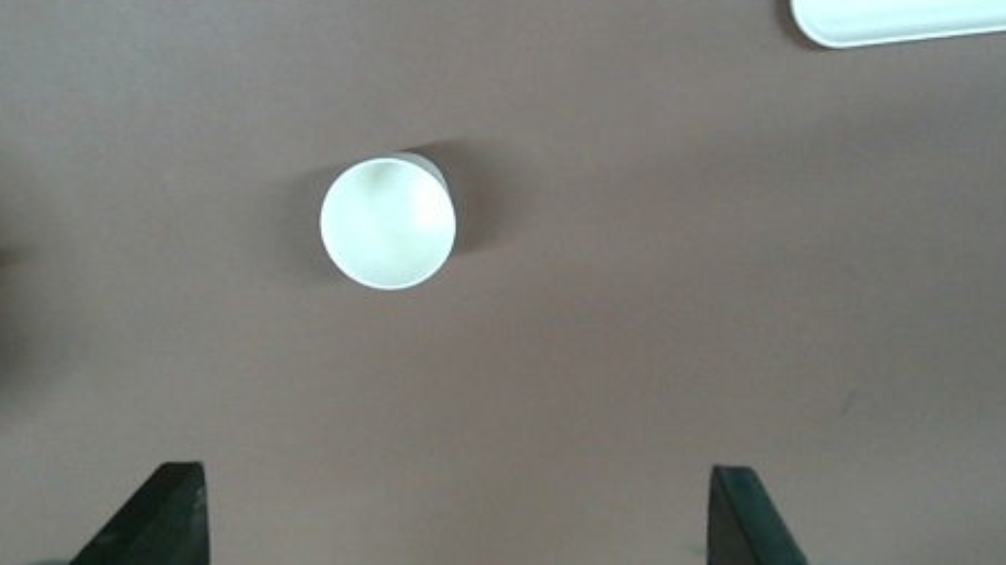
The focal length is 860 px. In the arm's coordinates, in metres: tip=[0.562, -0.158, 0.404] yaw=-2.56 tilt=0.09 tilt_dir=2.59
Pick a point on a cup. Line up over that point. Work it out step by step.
Cup: pixel (388, 212)
Going straight down, the gripper lands at: (471, 177)
Error right in the picture ≈ -0.047 m
Error up in the picture ≈ -0.005 m
Picture right, in the arm's axes = (cos(yaw), sin(yaw)) = (cos(-2.56), sin(-2.56)) = (-0.836, -0.549)
Picture up, in the arm's axes = (-sin(yaw), cos(yaw)) = (0.549, -0.836)
Move = error right × picture right + error up × picture up = -0.047 × (-0.836, -0.549) + (-0.005) × (0.549, -0.836) = (0.037, 0.030) m
Goal = tip + move = (0.562, -0.158) + (0.037, 0.030) = (0.599, -0.128) m
Distance to move = √(0.037² + 0.030²) = 0.048 m
Lined up before the move (within 0.02 m)? 0.048 ≥ 0.02, so no
